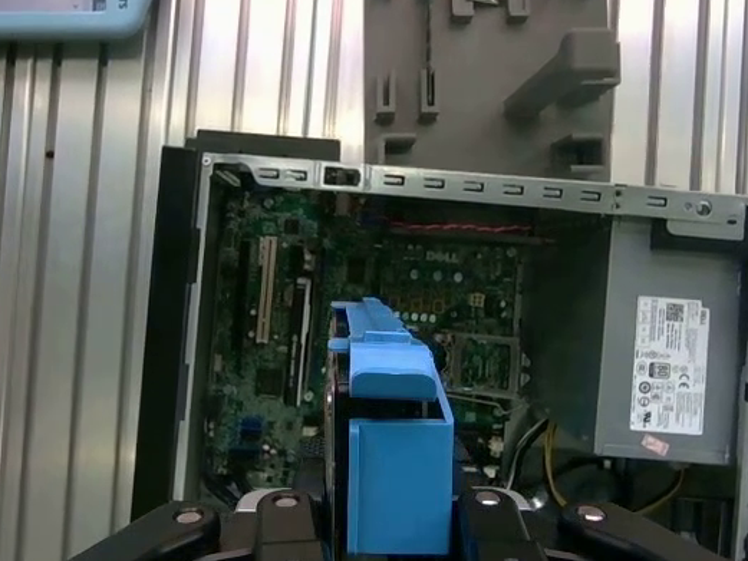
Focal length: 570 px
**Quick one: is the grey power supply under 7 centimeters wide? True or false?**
False.

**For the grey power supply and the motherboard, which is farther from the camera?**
The motherboard.

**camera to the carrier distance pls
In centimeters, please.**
11.2 centimeters.

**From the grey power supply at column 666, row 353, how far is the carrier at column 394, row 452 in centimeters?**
27.9 centimeters.

